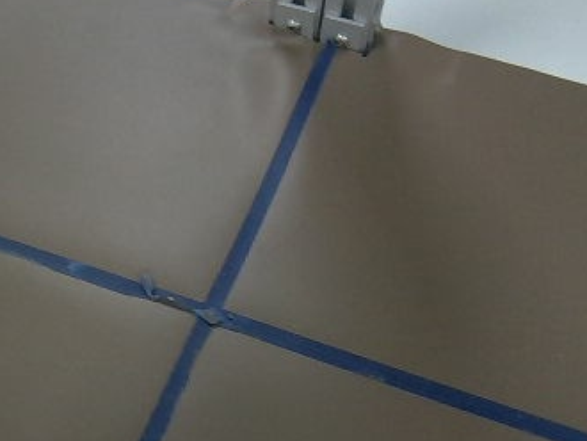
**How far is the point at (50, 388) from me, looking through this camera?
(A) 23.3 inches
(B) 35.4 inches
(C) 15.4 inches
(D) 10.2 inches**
C

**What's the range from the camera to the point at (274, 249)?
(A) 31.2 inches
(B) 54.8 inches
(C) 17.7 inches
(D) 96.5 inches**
C

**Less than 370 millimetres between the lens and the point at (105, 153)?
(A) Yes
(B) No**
B

